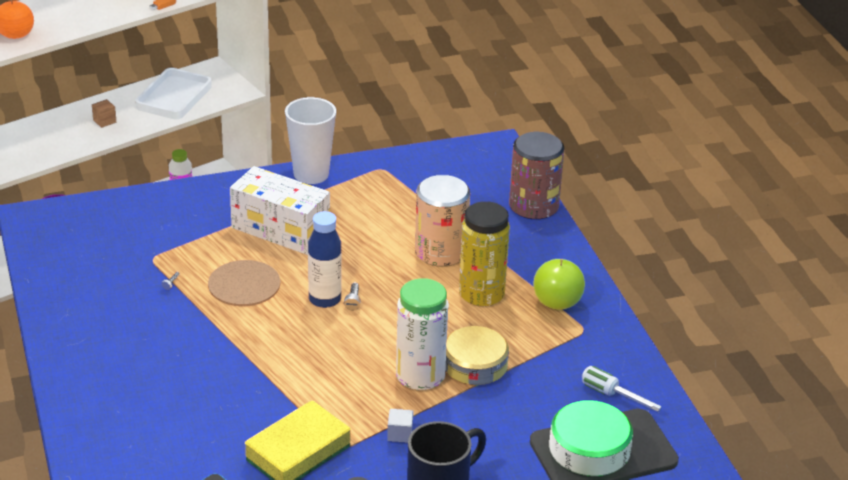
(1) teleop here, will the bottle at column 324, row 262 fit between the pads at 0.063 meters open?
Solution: yes
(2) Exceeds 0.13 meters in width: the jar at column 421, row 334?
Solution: no
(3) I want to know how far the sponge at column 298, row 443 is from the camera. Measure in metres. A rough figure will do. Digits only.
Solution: 2.1
